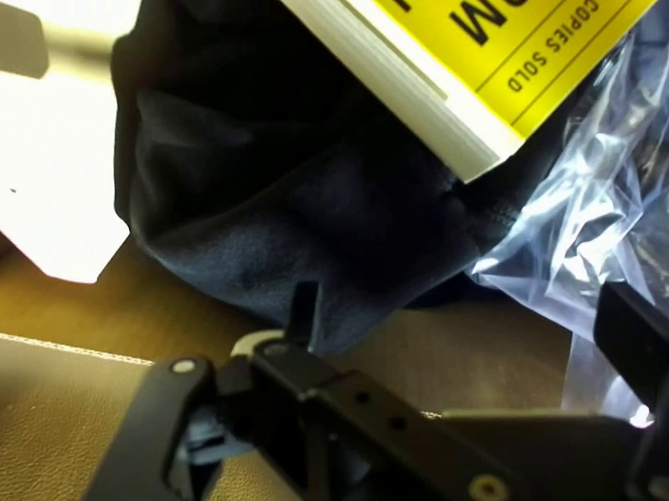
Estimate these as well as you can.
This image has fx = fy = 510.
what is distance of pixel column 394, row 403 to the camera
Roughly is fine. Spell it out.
ninety millimetres
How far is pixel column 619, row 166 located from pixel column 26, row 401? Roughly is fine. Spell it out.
two hundred ninety-seven millimetres
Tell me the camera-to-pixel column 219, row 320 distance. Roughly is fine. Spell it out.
two hundred sixty-one millimetres
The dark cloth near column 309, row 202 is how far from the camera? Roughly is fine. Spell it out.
two hundred seventeen millimetres
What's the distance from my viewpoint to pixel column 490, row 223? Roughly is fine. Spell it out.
two hundred fourteen millimetres
